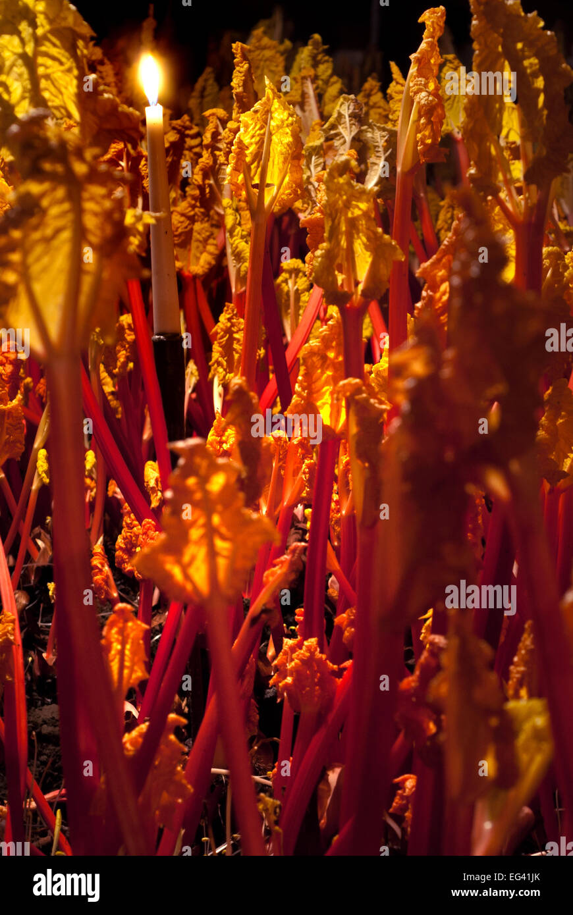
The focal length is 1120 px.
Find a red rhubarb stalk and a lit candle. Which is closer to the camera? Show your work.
Red rhubarb stalk: at (80, 628), depth ≈ 72.1 cm
Lit candle: at (159, 209), depth ≈ 103.9 cm
Depths: 72.1 < 103.9
Closer to the camera: red rhubarb stalk
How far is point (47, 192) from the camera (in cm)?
67.9
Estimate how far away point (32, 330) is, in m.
0.713
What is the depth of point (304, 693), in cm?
96.8
